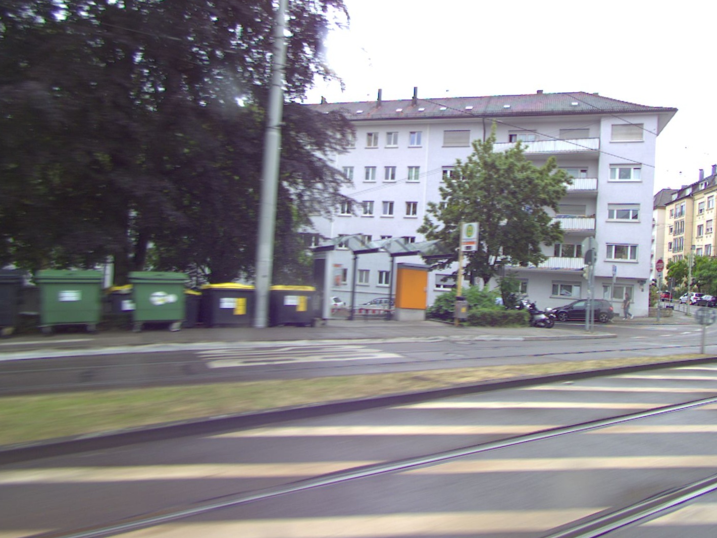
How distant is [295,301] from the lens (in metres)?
14.5

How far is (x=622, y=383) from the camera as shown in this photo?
733 cm

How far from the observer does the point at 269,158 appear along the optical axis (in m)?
14.5

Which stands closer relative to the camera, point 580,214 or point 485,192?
point 485,192

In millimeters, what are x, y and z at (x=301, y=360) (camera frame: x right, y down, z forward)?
(-1086, 1692, 9619)

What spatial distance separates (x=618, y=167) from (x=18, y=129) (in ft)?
131

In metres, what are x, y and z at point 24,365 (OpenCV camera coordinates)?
(-5.92, 1.65, 9.17)

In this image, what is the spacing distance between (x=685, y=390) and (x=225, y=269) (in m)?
13.8

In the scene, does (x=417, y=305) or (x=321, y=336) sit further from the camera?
(x=417, y=305)

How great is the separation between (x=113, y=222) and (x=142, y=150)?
87.0 inches

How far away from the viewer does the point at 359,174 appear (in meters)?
42.4

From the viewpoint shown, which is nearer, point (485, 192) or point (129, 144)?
point (129, 144)

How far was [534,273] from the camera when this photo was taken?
37.7 meters

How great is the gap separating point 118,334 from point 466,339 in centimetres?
894

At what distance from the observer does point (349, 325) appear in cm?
1512

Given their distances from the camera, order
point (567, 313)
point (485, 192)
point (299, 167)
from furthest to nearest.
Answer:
point (567, 313) > point (485, 192) > point (299, 167)

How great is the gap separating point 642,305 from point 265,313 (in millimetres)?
31205

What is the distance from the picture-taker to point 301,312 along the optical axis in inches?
576

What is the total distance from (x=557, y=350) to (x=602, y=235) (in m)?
27.5

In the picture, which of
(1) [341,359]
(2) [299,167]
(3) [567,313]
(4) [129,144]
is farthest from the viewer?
(3) [567,313]

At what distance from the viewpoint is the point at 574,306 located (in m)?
33.3

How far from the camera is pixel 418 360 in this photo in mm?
9800

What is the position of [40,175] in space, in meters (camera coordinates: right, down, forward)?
(-8.11, -2.28, 13.18)
